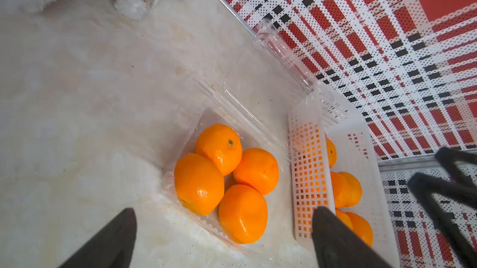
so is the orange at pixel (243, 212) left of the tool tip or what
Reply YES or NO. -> NO
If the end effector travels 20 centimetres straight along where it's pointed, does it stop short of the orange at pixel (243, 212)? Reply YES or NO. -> NO
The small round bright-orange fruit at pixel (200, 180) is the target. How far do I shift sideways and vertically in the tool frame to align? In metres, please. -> left 0.029 metres, down 0.103 metres
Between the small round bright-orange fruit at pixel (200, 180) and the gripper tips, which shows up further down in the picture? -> the gripper tips
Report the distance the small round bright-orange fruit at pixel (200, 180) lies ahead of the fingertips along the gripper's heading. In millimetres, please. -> about 120 millimetres
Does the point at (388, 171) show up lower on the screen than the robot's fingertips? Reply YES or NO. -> NO
